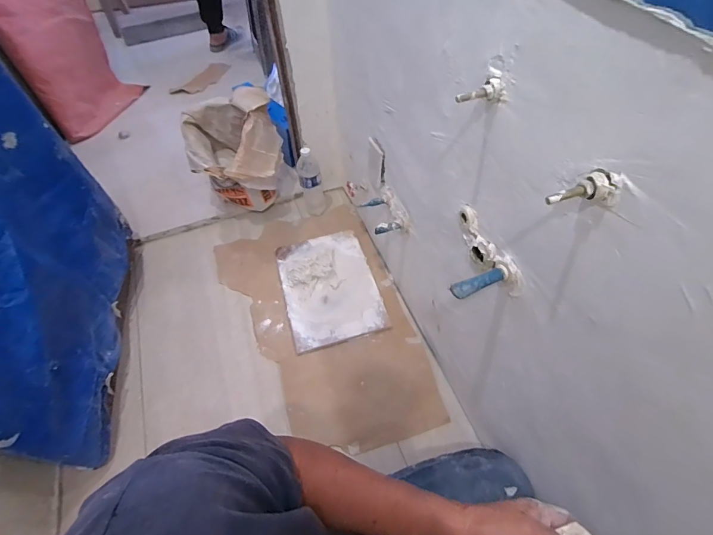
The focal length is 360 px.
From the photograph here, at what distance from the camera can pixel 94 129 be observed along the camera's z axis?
165.7cm

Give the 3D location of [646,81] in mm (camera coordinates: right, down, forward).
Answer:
(244, -157, 300)

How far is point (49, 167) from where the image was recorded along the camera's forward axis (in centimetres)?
85.3

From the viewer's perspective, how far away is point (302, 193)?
1.359m

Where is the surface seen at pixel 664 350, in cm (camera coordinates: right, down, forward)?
(31.3, 8.4, 36.3)

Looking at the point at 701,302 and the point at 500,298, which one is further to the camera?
the point at 500,298

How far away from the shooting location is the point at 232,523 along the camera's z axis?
0.228m

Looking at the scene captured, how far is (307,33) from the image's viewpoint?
95.3cm

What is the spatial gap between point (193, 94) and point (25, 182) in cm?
119.3

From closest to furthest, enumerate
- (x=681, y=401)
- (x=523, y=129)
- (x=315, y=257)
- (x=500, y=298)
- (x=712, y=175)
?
(x=712, y=175) < (x=681, y=401) < (x=523, y=129) < (x=500, y=298) < (x=315, y=257)

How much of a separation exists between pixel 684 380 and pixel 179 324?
1191mm

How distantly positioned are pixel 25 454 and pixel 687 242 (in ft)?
3.530

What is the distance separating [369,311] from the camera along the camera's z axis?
43.32 inches

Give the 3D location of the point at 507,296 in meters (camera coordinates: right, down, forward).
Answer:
(0.250, 0.049, 0.592)

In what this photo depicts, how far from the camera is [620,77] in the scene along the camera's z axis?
12.54 inches

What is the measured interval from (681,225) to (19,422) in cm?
101.8

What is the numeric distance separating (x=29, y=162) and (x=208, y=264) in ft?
1.773

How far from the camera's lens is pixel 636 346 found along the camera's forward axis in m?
0.393

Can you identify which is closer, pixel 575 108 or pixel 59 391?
pixel 575 108

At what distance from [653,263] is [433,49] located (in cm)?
43.0

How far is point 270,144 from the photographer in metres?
1.174

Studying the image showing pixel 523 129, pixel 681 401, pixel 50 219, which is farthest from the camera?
pixel 50 219

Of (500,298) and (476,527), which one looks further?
(500,298)
